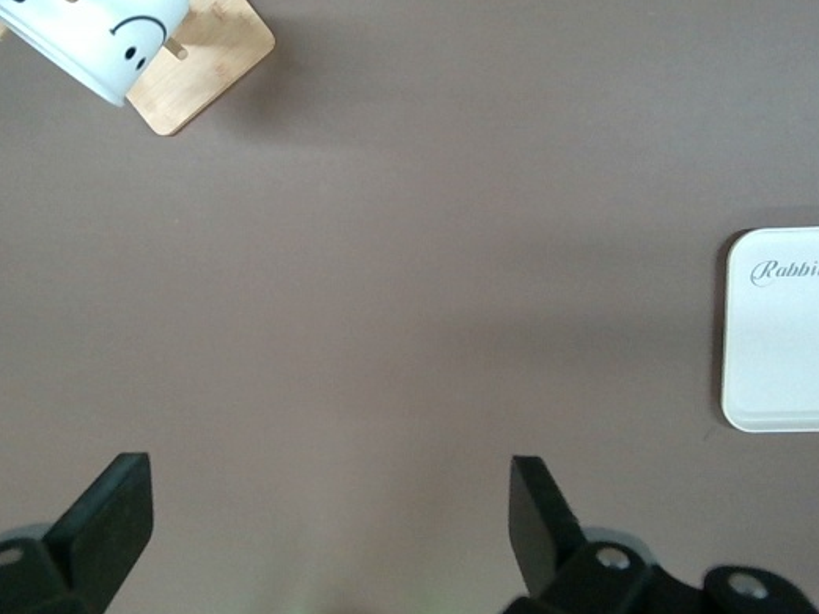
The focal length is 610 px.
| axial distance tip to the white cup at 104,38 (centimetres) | 21 |
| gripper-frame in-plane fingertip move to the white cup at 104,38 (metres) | left: 0.15 and up: 0.17 |
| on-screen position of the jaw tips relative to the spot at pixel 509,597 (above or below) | above |
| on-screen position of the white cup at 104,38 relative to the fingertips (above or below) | above |
